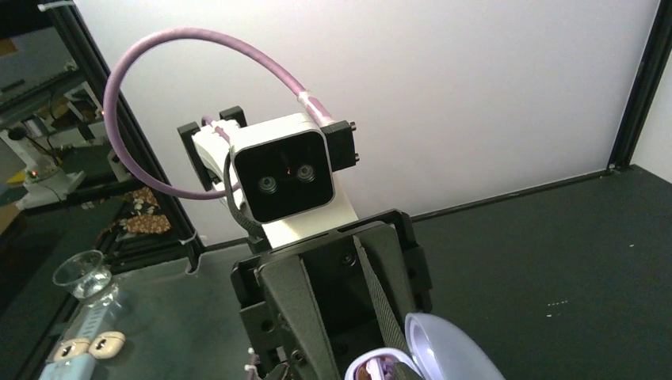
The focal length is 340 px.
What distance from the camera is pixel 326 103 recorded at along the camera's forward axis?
2.100 feet

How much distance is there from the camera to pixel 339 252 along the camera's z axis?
0.166 meters

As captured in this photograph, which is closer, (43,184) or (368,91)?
(368,91)

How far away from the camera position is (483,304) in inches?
21.64

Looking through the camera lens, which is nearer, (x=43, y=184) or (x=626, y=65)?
(x=626, y=65)

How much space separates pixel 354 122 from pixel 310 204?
0.526 m

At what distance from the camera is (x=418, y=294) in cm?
18.7

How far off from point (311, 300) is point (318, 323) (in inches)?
0.41

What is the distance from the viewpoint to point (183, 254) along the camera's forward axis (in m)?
0.783

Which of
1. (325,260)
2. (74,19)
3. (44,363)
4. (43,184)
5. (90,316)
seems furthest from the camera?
(43,184)

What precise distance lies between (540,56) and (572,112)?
0.164 m

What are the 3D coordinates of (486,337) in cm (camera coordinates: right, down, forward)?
(23.0, 21.8, 50.5)

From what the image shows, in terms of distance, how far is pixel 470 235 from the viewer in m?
0.679

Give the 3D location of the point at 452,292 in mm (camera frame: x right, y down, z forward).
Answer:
(203, 172, 579)

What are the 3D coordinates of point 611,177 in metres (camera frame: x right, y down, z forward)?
(0.612, -0.029, 0.744)

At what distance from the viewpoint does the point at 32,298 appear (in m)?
0.759

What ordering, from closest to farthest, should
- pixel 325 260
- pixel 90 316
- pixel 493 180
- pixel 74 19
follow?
pixel 325 260 → pixel 74 19 → pixel 90 316 → pixel 493 180

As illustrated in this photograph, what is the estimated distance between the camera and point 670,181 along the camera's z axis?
0.708m

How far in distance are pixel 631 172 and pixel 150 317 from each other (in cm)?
104.7

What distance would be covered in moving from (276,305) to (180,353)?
537 mm

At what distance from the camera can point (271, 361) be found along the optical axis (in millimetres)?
176

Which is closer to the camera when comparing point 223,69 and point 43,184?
point 223,69

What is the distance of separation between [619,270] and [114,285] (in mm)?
948
